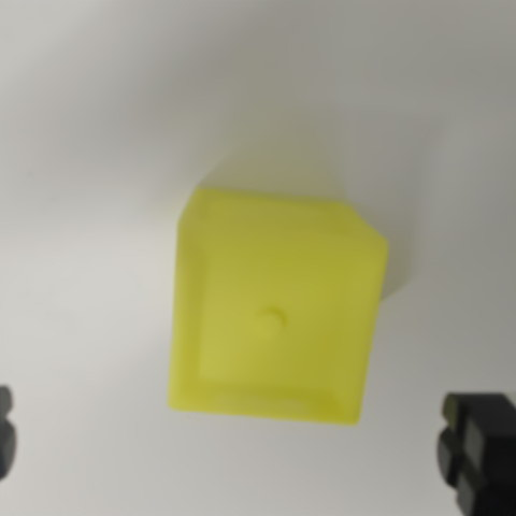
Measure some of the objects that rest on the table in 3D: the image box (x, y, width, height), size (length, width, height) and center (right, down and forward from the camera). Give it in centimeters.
1. yellow plastic cube: [169, 189, 218, 235], [5.5, 5.3, 5.4], [0.3, 1.0, 17.2] cm

